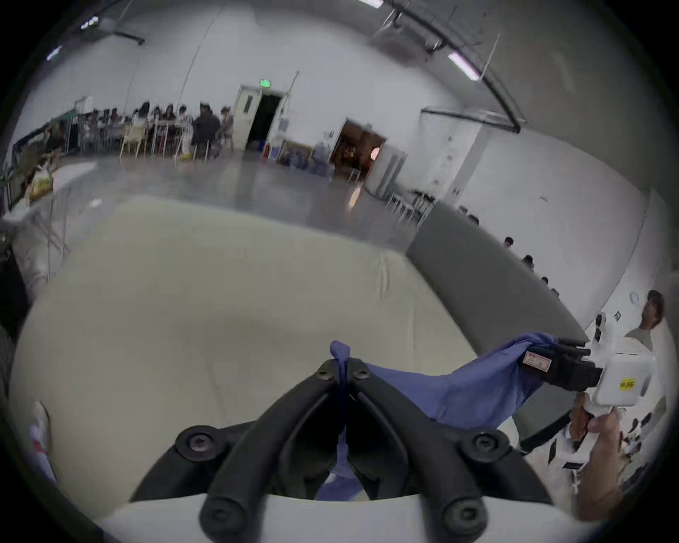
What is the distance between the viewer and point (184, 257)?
0.63 metres

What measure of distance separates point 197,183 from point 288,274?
108.37 inches

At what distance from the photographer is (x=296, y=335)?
1.974 feet

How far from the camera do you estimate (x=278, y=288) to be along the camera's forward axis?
0.73 metres

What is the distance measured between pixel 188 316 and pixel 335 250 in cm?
83.1

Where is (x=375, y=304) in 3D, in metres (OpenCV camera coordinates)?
(0.161, 0.144, 0.889)

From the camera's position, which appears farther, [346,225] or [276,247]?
[346,225]

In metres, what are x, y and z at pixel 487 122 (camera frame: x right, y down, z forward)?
(5.440, -5.543, 4.681)

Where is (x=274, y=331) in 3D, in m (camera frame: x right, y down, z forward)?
(-0.199, 0.180, 0.580)

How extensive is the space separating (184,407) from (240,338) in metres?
0.25

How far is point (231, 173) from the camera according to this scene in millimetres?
3165

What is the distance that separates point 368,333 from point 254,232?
28.58 inches

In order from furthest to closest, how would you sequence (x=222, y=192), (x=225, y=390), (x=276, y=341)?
1. (x=222, y=192)
2. (x=276, y=341)
3. (x=225, y=390)

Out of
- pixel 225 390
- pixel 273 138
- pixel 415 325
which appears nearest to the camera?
pixel 225 390

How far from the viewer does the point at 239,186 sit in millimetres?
2758

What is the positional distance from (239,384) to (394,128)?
764.0 cm

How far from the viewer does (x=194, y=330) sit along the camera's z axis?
1.490 feet

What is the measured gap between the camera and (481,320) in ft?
2.88

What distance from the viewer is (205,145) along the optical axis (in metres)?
3.11

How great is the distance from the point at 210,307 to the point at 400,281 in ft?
3.24

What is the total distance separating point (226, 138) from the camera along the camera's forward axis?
3.57 m

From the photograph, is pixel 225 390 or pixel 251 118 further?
pixel 251 118

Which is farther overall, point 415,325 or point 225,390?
point 415,325
